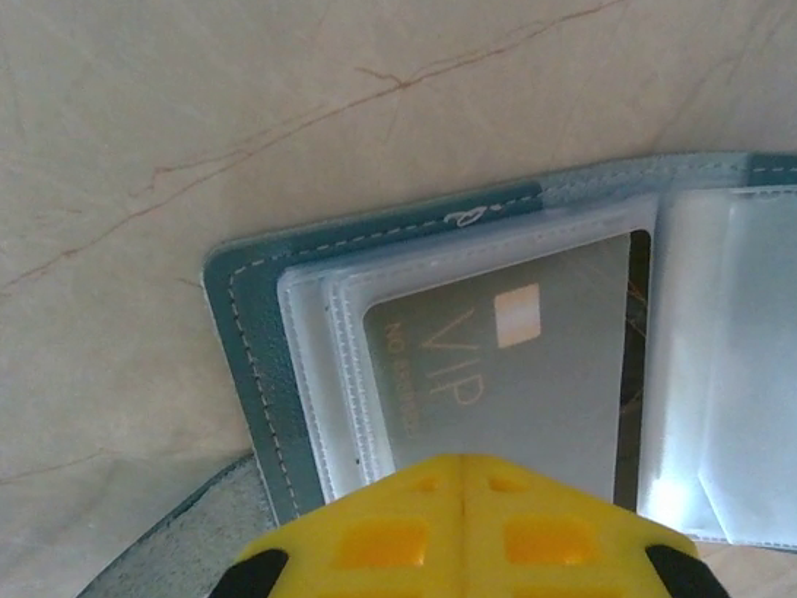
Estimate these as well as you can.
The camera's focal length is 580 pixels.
Figure out the distance from the fingertips to the silvery credit card. A rough figure will do.
Answer: 0.02m.
